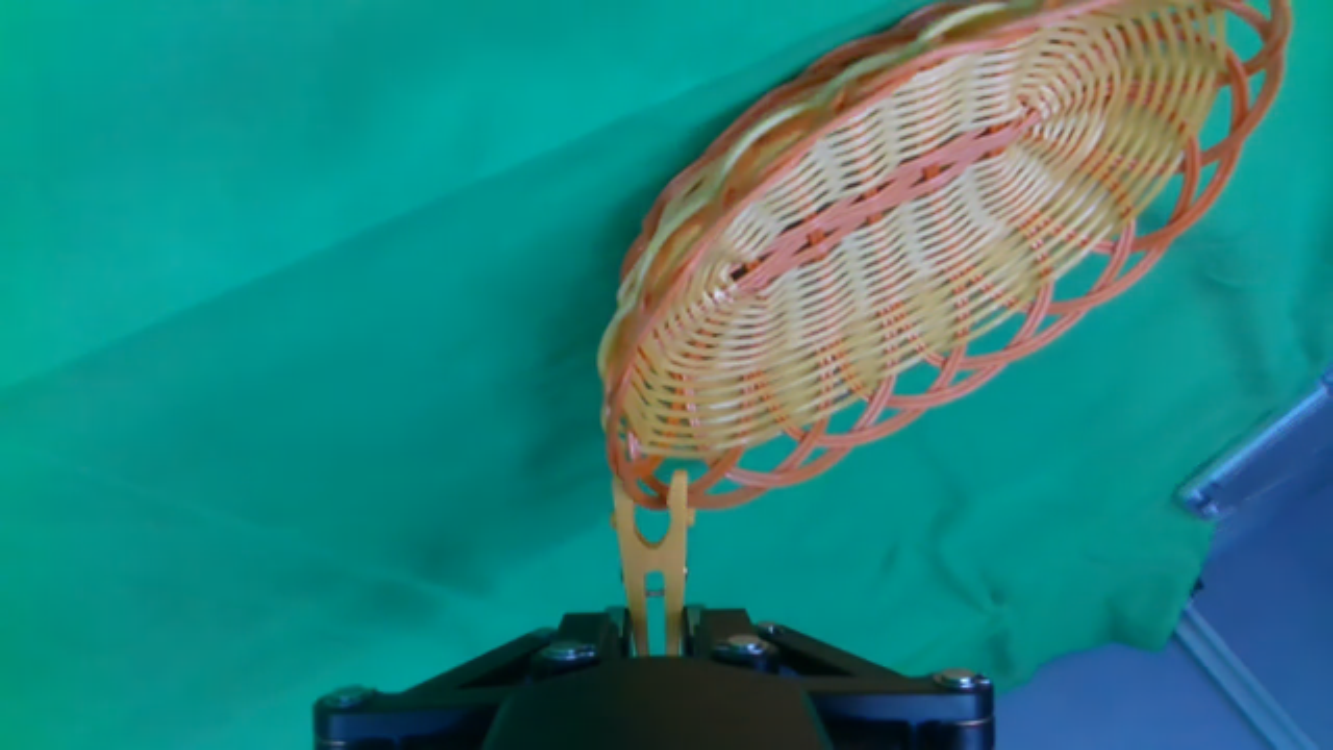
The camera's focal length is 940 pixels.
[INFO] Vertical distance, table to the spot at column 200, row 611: 0 cm
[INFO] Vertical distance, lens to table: 17 cm
